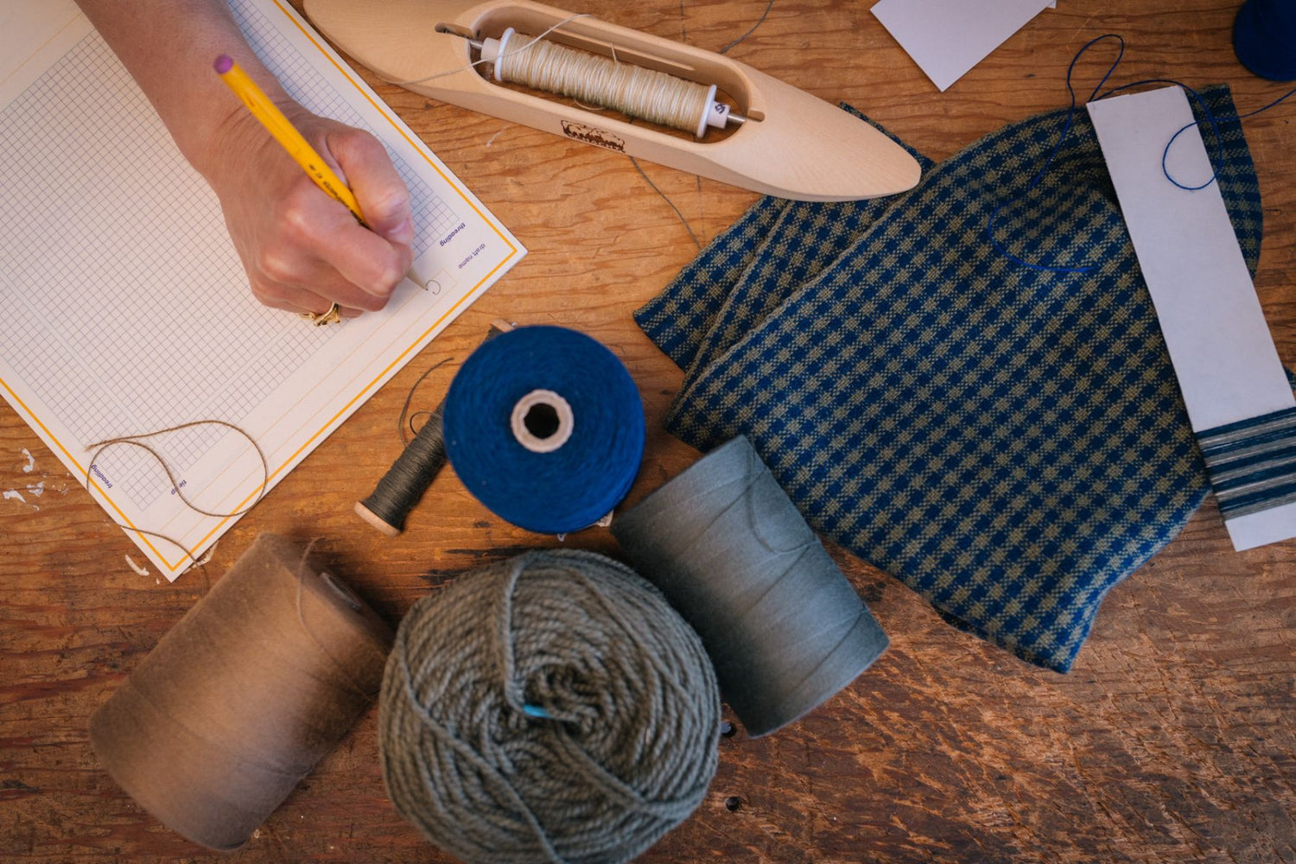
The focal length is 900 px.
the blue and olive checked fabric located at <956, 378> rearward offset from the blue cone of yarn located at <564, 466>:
3.5 inches
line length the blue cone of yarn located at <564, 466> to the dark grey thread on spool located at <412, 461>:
4.1 inches
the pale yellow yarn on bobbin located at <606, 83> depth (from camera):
15.8 inches
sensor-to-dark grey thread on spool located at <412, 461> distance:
15.7 inches
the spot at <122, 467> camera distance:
16.4 inches
